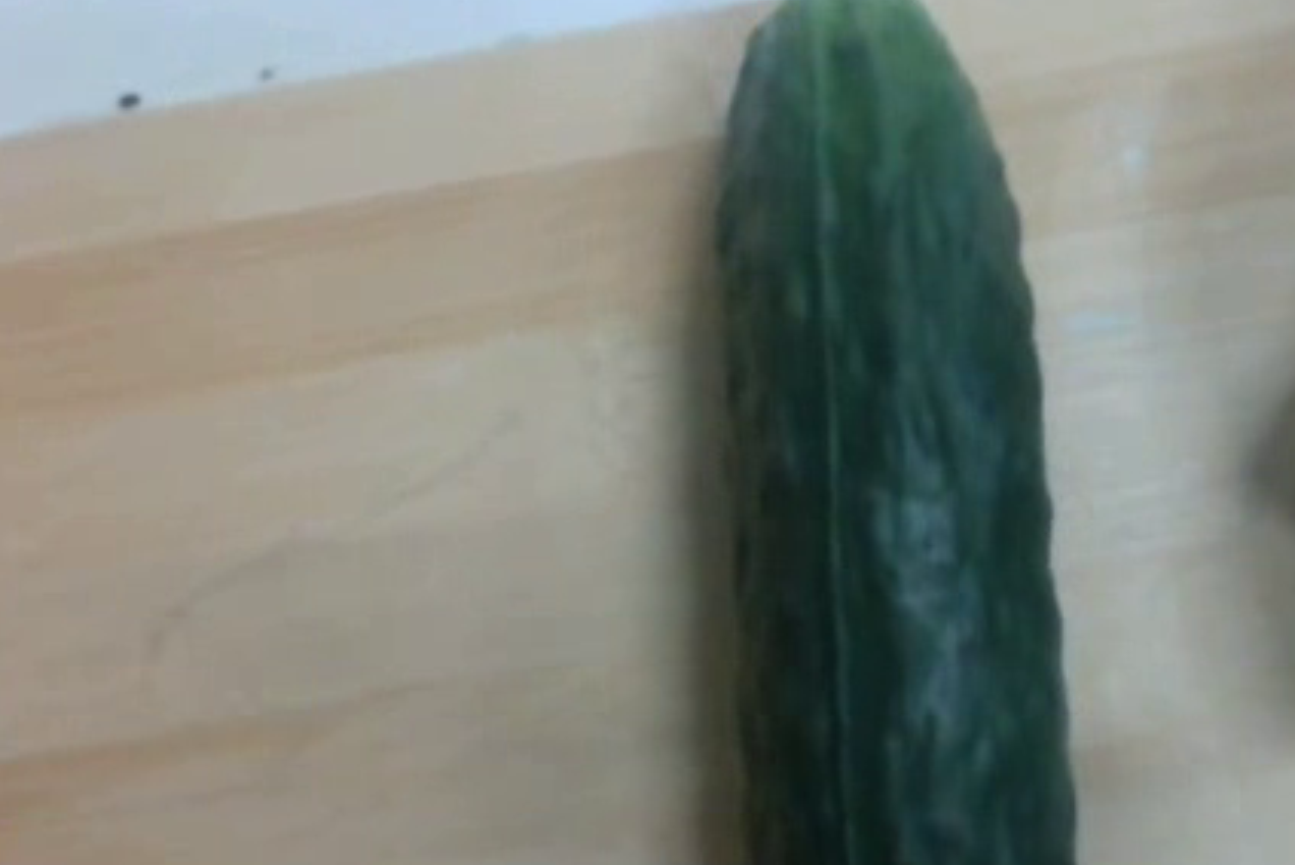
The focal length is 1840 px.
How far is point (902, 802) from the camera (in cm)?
20.4
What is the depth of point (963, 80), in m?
0.23
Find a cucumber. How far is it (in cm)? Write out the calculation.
Position in the image: (902, 698)
Opposite edges: (738, 640), (1058, 619)
Span in the image = sqrt((1058 - 738)^2 + (640 - 619)^2) = 321 px
Physical span: about 3.8 cm
Depth = focal length * physical span / span in the image = 1840 * 3.8 / 321 = 21.8 cm
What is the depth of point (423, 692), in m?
0.25
